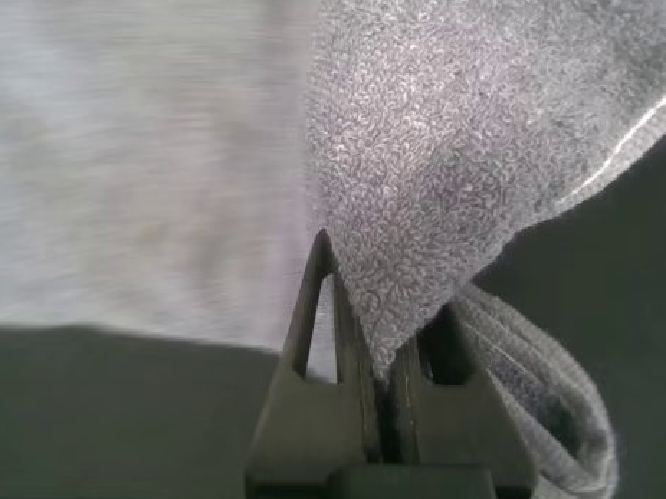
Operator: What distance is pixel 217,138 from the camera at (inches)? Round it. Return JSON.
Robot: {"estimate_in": 8}
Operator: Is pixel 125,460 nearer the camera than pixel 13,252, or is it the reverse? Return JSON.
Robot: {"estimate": "pixel 13,252"}
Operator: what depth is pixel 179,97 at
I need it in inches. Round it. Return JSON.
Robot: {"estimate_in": 8}
